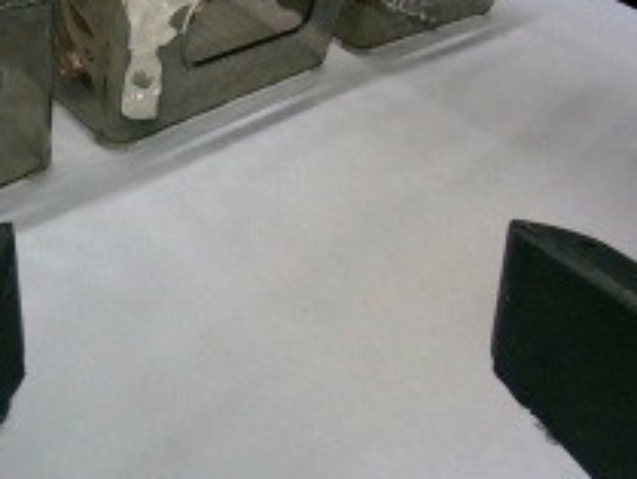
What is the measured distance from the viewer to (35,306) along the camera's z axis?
20.9 centimetres

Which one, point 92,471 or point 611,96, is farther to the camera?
point 611,96

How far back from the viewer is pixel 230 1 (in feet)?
1.013

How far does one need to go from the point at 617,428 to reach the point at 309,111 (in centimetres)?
26.9

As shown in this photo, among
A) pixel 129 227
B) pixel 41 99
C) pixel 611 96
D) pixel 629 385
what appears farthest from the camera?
pixel 611 96

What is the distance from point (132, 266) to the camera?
233 millimetres

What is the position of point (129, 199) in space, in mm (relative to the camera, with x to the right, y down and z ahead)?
(-76, -16, 256)

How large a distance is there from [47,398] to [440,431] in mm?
125

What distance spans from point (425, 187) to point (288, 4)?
0.372 feet

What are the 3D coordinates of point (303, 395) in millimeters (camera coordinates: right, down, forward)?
(-6, 50, 218)

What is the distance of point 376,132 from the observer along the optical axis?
339 mm

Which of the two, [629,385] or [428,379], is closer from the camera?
[629,385]

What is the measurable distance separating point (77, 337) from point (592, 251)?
0.534 feet

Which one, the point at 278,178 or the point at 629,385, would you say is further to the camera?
the point at 278,178

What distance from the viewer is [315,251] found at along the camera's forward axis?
265 mm

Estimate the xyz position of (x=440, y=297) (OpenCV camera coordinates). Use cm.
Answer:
(4.6, 2.2, 26.8)

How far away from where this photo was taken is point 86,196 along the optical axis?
0.250 m

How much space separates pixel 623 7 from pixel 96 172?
0.473 metres

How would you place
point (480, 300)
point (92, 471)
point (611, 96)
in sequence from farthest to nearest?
point (611, 96), point (480, 300), point (92, 471)

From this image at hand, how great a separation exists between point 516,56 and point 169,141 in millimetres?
258

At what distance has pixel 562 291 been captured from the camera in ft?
0.298

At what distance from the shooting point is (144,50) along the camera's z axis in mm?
245

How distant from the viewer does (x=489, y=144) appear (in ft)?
1.177
